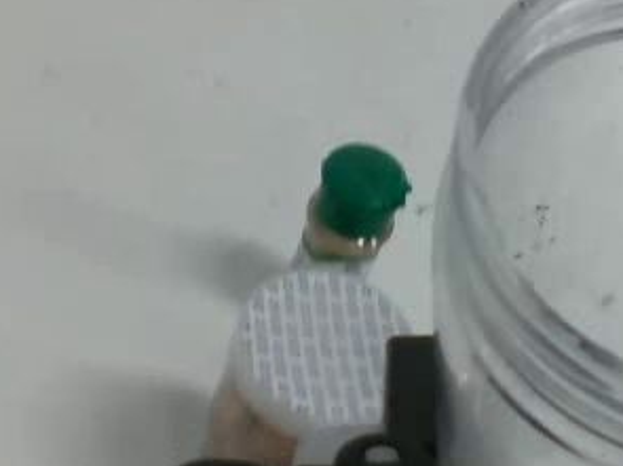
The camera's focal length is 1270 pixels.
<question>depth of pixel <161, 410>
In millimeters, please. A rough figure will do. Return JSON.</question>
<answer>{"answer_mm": 550}</answer>
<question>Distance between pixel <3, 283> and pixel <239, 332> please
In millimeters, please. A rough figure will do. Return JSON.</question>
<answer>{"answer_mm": 174}</answer>
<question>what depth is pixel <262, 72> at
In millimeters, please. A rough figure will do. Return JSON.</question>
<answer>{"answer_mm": 700}</answer>
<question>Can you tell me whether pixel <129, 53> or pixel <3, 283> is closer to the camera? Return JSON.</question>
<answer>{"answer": "pixel <3, 283>"}</answer>
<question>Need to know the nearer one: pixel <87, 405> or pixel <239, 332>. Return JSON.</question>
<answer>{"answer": "pixel <239, 332>"}</answer>
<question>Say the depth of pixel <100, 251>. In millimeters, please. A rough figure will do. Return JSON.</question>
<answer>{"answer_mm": 597}</answer>
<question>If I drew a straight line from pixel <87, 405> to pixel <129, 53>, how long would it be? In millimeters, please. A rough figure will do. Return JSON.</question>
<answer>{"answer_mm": 218}</answer>
